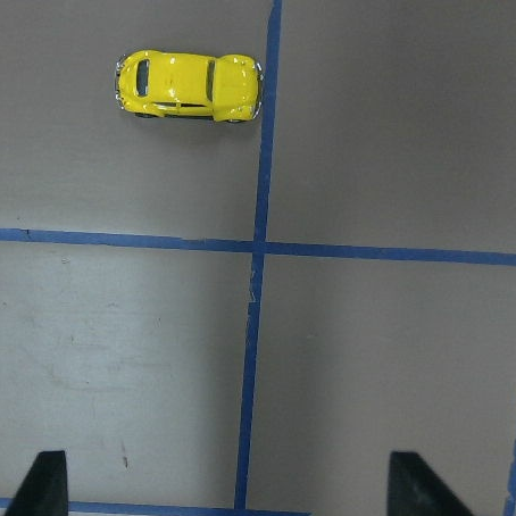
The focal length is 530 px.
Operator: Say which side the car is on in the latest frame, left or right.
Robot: left
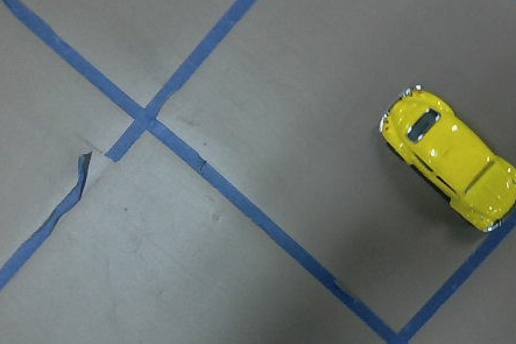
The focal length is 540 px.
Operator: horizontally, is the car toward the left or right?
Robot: right
